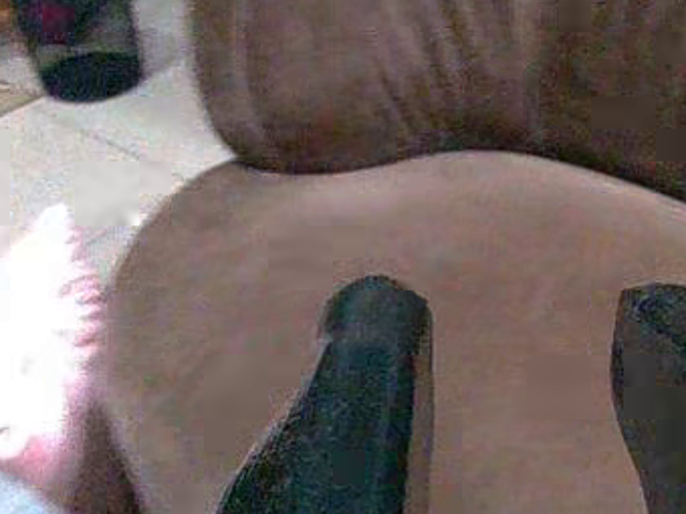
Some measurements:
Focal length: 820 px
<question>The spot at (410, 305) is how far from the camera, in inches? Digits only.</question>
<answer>3.4</answer>
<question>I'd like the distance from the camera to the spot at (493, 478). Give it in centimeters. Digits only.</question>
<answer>48.3</answer>
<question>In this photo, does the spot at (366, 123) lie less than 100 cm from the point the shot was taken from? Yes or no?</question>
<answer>Yes</answer>
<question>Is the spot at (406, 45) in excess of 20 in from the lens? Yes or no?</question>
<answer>Yes</answer>
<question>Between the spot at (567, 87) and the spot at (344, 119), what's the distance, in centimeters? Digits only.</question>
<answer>21.6</answer>
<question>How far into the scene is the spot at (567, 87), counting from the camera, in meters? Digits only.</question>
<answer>0.756</answer>
